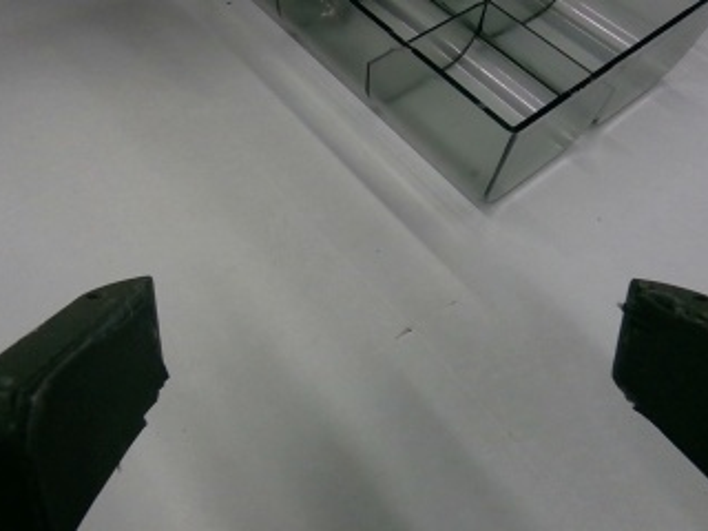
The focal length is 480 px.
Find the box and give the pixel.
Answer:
(498, 113)

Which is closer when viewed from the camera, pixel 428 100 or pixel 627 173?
pixel 428 100

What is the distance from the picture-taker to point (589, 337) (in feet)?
0.507

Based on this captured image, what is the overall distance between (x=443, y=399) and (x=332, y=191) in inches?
3.25

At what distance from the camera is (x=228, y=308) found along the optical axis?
156 millimetres

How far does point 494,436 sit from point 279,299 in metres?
0.078

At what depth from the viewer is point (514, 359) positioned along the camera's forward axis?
151 millimetres

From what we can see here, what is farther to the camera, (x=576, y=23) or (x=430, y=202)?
(x=576, y=23)

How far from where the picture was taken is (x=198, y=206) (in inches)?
6.82

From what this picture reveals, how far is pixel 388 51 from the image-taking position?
156mm

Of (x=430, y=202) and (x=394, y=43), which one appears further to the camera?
(x=430, y=202)

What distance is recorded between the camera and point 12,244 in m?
0.164

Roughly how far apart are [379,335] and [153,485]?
0.077 m

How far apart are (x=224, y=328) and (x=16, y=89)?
0.472ft

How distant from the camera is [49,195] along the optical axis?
17.4 centimetres

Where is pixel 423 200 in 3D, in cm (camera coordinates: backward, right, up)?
(-17.7, 2.5, 2.4)

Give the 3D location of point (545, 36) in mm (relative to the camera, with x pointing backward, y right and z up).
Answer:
(-217, 86, 103)

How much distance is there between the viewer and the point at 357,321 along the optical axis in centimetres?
15.5
